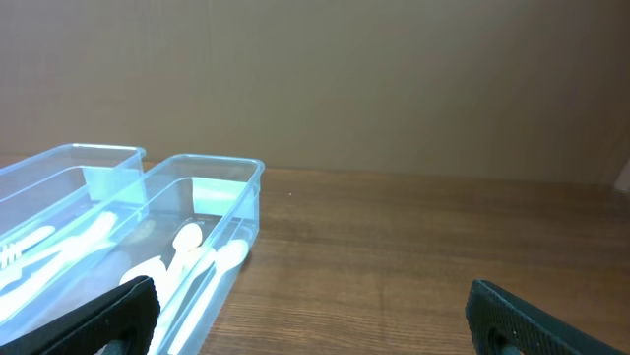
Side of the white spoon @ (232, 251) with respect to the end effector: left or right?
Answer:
Left, I think.
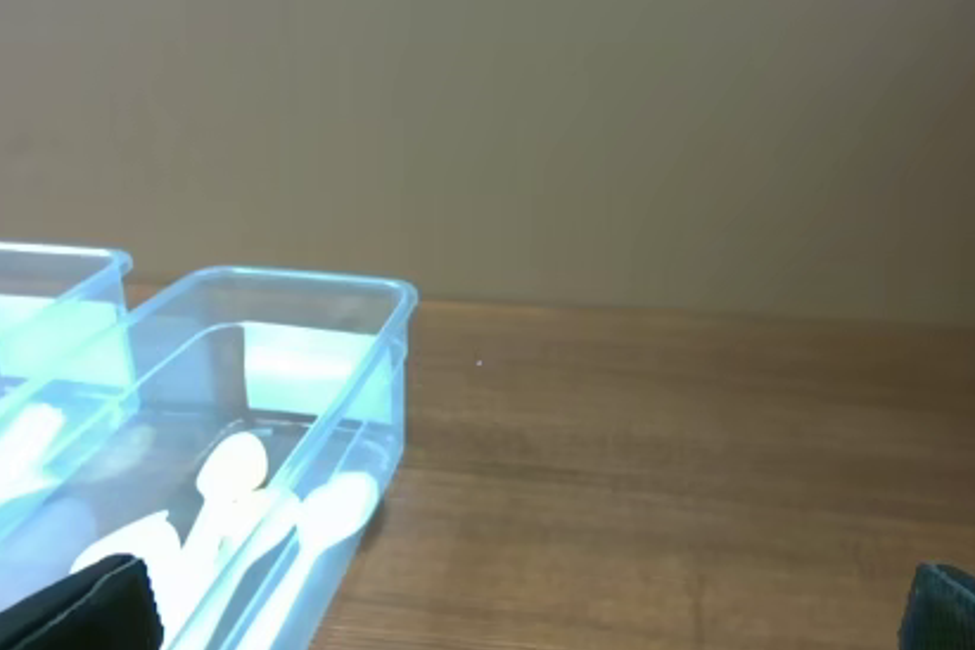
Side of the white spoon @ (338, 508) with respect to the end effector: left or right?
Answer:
Left, I think.
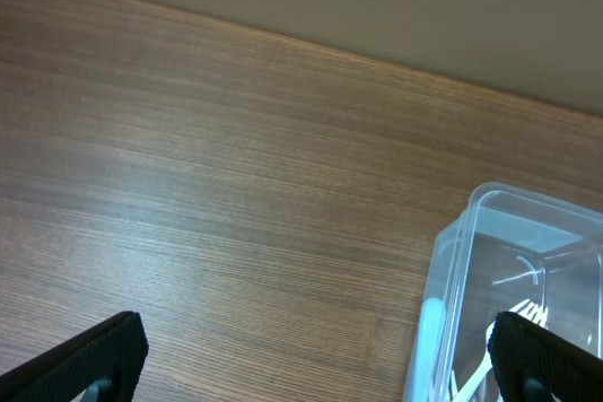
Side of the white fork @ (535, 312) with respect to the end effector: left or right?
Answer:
Right, I think.
